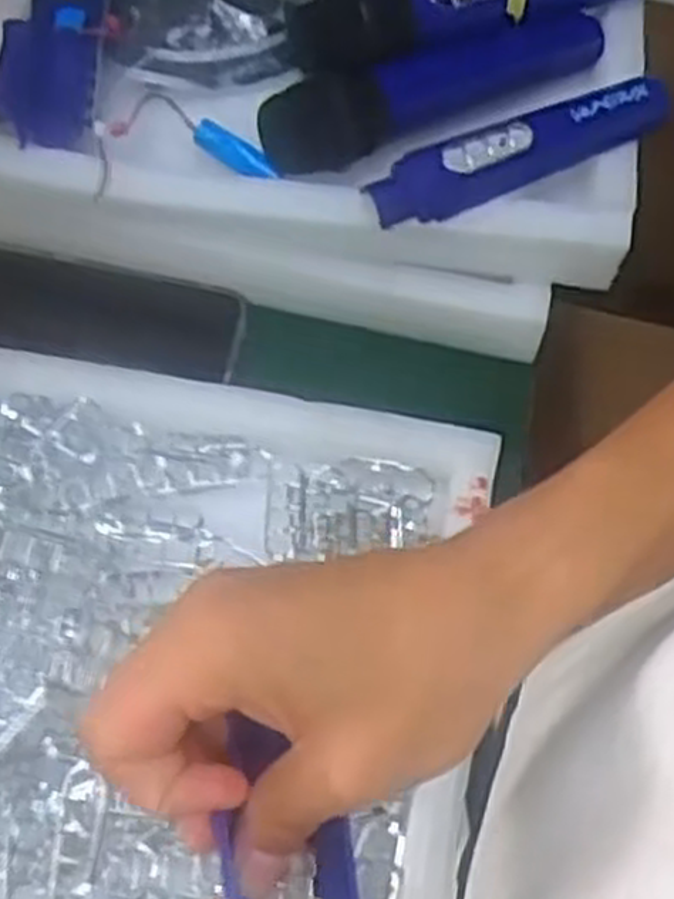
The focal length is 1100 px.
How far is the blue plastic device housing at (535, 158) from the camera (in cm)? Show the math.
Opposite edges: (374, 208), (667, 92)
Real size ≈ 16.1 cm
Apparent size = √((667 - 374)² + (208 - 92)²) = 315 px
Depth = focal length × real size / apparent size = 1100 × 16.1 / 315 = 56.2 cm
